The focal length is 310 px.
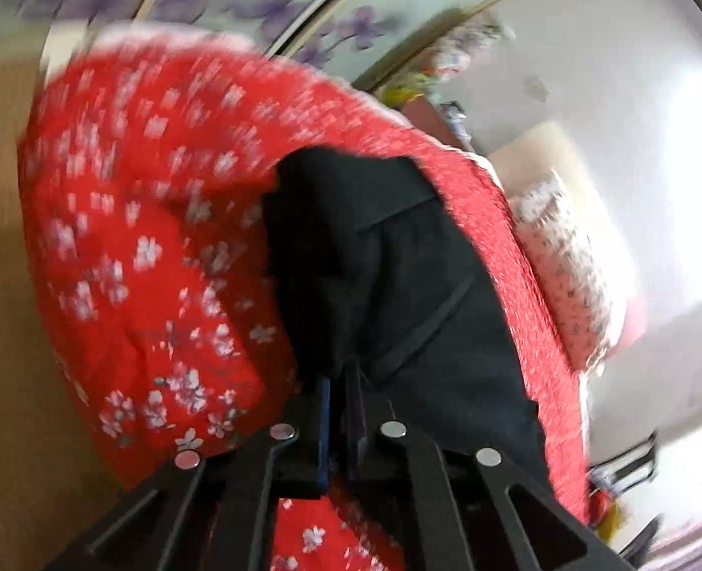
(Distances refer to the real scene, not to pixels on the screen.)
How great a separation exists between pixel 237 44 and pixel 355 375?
9.91 inches

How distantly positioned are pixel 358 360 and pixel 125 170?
0.444 feet

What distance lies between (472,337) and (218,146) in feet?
0.604

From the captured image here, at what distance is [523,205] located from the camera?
1322 mm

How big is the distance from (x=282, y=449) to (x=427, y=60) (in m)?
2.074

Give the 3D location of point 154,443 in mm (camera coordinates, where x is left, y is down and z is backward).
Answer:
(64, 52, -75)

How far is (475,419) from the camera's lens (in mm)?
150

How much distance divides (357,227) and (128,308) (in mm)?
102

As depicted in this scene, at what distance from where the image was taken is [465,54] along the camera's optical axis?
1.378 meters

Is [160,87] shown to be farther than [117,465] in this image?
Yes

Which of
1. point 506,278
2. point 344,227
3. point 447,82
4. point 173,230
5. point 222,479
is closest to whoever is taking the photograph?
point 222,479

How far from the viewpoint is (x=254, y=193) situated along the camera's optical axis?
0.147 meters

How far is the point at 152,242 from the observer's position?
0.334 feet

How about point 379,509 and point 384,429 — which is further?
point 379,509

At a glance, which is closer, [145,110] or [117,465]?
[117,465]

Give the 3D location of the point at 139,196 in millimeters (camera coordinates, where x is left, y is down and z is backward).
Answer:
(90, -39, -104)

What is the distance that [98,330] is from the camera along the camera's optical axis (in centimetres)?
7.6

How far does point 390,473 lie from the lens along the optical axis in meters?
0.063

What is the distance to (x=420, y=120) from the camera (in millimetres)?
1487

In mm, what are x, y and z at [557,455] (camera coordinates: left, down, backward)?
(-455, 362, -477)

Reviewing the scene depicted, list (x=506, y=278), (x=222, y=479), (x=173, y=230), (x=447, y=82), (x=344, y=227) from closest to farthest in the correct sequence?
(x=222, y=479)
(x=173, y=230)
(x=344, y=227)
(x=506, y=278)
(x=447, y=82)

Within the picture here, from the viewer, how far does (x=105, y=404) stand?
7.0cm

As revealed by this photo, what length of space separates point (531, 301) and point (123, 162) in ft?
3.158
